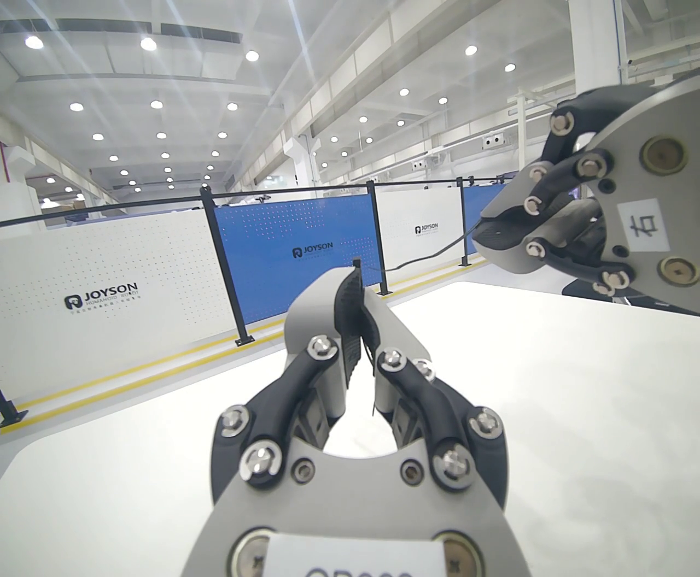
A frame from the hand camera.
Let me know the depth of point 331,12. Answer in a sentence. It's about 475 centimeters away.
is point 632,398 closer than 50 centimeters to the camera
Yes or no? Yes
distance from camera to point 590,546? Answer in a sentence. It's roughly 16 centimeters from the lens.
From the camera, how far is point 435,182? Tell me briefly. Somewhere near 290 centimeters.
